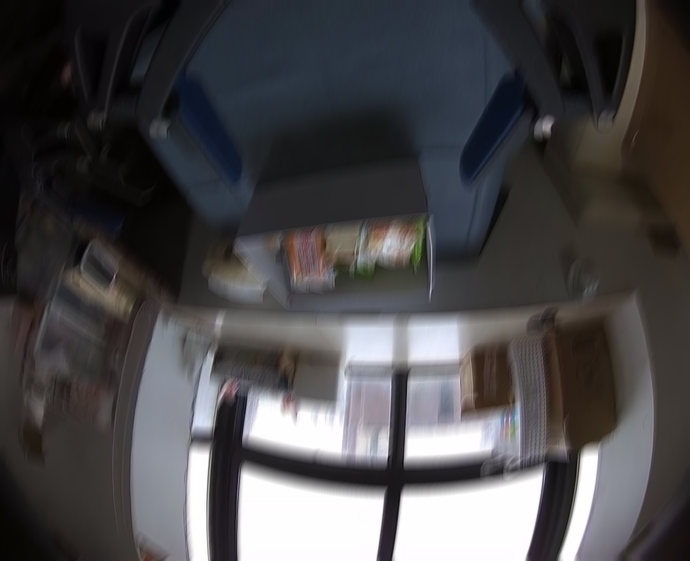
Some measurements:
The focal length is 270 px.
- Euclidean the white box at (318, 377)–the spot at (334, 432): 30.7 cm
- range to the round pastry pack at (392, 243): 39.6 cm
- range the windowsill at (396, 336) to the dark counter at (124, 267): 74.2 cm
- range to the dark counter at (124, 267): 50.7 cm
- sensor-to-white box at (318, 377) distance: 87.0 cm
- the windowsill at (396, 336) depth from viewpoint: 64.9 cm
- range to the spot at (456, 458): 76.7 cm
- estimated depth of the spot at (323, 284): 48.9 cm
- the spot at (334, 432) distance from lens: 93.4 cm
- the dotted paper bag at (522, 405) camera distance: 57.6 cm
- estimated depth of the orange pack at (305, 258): 44.4 cm
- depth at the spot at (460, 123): 30.4 cm
